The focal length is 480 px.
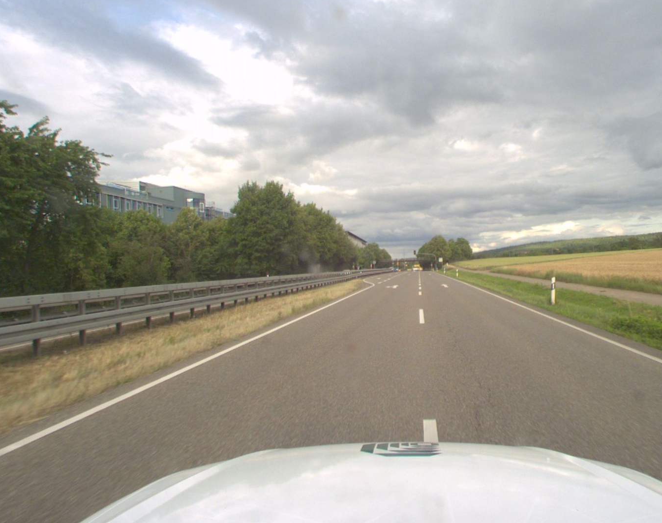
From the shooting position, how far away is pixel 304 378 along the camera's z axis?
6595 mm

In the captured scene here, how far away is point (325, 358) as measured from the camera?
7.86 metres

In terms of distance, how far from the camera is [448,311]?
1508 cm

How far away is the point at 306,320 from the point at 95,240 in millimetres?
18823

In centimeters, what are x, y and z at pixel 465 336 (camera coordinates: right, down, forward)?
(285, 155, 970)

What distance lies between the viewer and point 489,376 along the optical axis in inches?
244

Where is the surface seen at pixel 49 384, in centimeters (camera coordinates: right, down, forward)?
(-385, 169, 727)

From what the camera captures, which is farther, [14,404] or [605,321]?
[605,321]

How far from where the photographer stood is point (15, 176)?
22745 mm

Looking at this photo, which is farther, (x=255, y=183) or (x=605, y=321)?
(x=255, y=183)

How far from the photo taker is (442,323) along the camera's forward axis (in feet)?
39.8

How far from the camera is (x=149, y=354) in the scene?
9.11m

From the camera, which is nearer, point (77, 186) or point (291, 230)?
point (77, 186)

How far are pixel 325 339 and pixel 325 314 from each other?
525 centimetres

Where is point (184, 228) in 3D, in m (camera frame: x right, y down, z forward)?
(-18.17, -4.24, 64.11)

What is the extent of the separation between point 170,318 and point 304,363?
10.0 m

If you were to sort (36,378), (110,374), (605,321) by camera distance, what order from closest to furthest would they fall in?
(110,374) < (36,378) < (605,321)

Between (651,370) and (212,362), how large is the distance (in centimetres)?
658

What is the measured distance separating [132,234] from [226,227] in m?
20.8

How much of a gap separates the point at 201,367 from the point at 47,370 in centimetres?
261

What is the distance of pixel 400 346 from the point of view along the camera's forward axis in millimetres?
8837

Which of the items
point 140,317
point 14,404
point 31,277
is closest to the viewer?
point 14,404

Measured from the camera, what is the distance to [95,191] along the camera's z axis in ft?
91.7
